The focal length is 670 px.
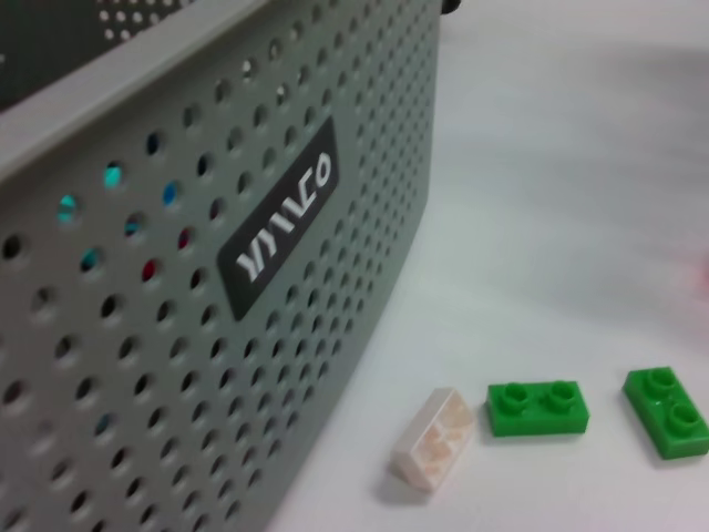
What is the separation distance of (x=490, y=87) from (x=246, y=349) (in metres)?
0.320

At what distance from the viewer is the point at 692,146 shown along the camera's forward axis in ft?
1.198

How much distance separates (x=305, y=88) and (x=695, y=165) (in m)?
0.270

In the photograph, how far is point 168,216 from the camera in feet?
0.399

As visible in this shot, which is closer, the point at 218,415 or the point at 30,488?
the point at 30,488

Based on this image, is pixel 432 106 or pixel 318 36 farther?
pixel 432 106

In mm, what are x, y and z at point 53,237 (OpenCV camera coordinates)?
(-43, -5, 100)

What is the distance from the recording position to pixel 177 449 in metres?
0.143

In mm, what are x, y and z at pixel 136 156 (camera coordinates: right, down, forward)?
(-34, -19, 110)

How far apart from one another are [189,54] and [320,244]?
87 mm

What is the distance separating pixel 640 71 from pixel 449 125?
0.140 metres

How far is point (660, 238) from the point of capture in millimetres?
308

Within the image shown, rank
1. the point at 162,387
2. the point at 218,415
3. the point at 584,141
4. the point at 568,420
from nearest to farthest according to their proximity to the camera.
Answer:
the point at 162,387 → the point at 218,415 → the point at 568,420 → the point at 584,141

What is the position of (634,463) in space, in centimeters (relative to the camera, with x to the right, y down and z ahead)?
(9.4, 6.3, 22.3)

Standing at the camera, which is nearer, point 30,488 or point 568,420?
point 30,488

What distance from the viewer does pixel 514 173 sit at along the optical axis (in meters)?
0.355

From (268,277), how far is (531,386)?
0.391 feet

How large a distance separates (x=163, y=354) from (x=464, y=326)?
16.6 cm

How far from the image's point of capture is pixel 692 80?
42.3 centimetres

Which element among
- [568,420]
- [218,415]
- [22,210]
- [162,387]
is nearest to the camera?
[22,210]

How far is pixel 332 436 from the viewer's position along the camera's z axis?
0.778 feet

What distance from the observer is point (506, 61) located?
45.7 cm

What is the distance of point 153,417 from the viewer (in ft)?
0.436
